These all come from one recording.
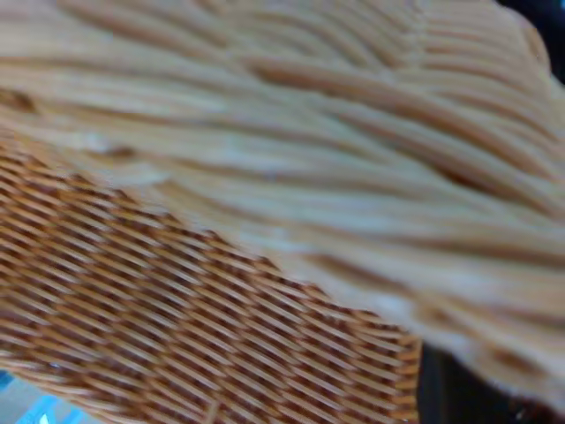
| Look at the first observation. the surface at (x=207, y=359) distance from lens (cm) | 20.4 |
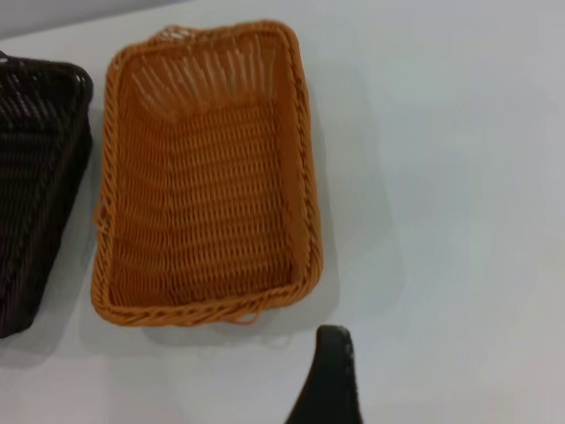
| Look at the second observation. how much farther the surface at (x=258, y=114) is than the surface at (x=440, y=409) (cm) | 14.8 |
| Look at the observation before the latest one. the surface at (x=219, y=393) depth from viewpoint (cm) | 19.8 |
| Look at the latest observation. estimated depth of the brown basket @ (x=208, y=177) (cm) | 57.4 |
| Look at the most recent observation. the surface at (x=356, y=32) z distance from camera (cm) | 63.1 |
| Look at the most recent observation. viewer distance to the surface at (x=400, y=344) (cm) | 47.6 |
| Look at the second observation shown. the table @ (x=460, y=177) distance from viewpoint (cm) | 53.1 |
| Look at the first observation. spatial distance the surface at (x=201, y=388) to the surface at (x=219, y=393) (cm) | 0.7 |
